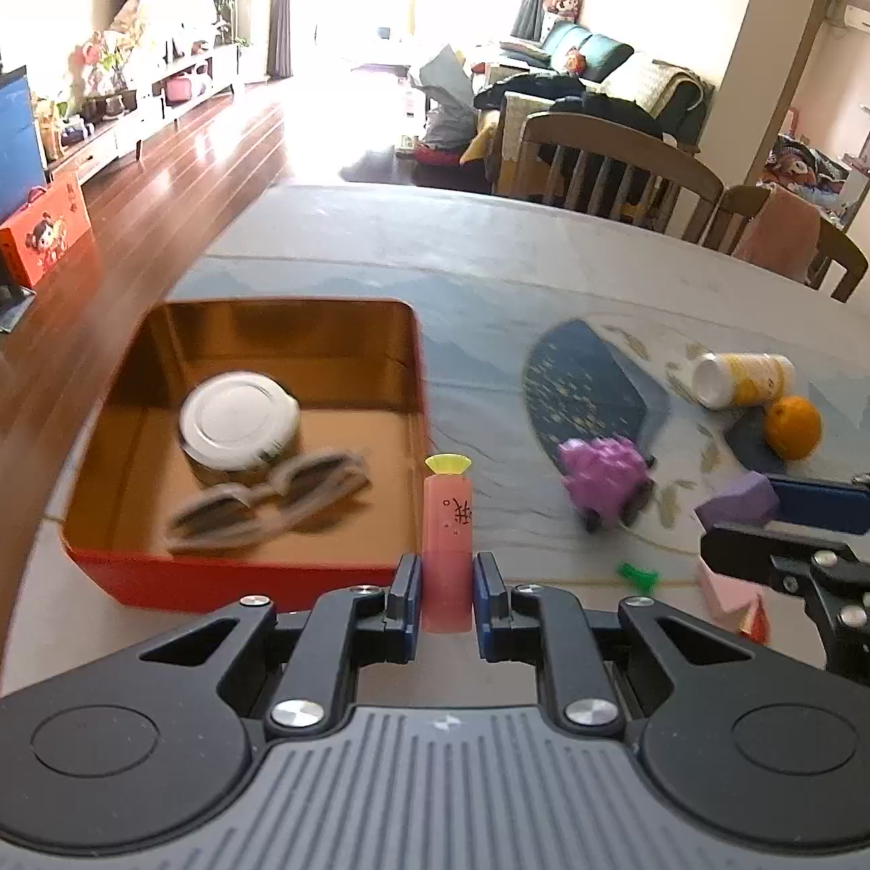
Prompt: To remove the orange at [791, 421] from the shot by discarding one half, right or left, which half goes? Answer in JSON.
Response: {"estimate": "right"}

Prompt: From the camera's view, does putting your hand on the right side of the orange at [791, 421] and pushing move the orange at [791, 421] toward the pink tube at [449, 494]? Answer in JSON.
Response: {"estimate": "yes"}

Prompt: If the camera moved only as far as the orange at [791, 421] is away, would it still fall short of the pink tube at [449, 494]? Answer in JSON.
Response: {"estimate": "no"}

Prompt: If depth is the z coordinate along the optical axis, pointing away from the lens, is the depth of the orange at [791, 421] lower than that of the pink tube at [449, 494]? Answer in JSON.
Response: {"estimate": "no"}

